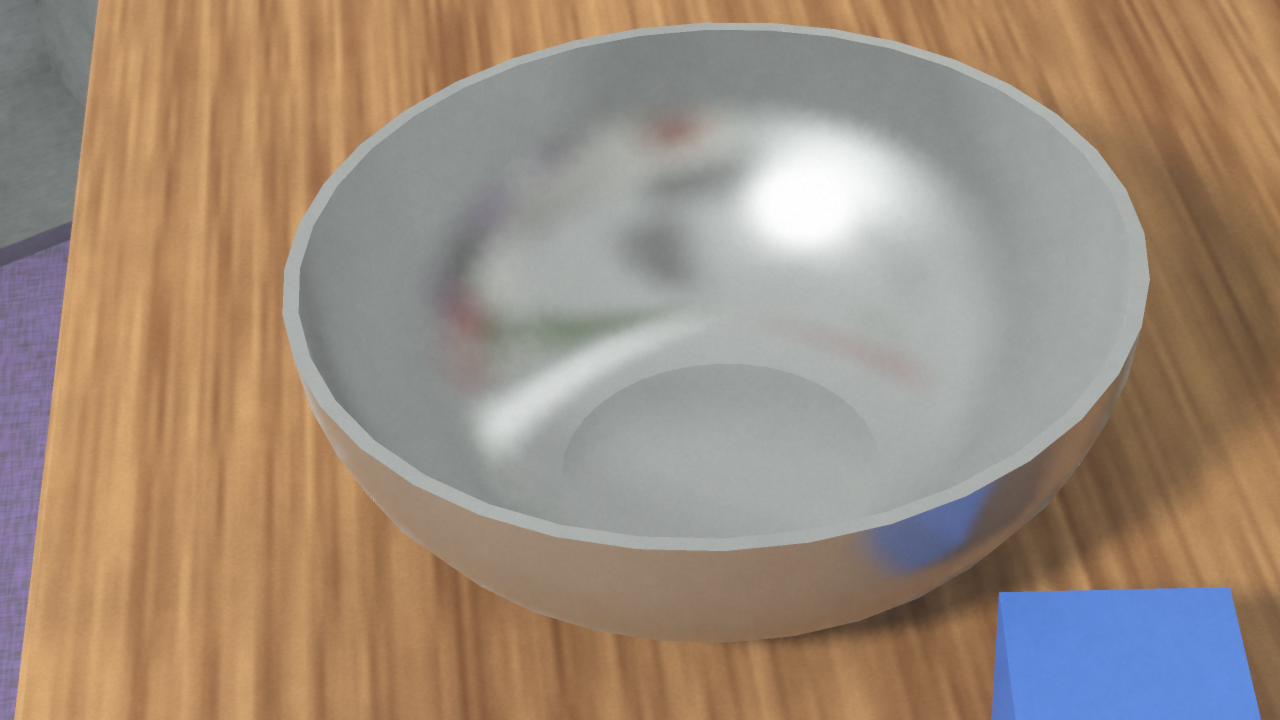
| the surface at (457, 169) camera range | 20 in |
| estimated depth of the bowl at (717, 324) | 21 in |
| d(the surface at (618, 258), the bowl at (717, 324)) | 1 in |
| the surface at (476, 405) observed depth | 20 in |
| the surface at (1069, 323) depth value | 19 in |
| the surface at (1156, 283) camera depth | 21 in |
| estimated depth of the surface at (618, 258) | 21 in |
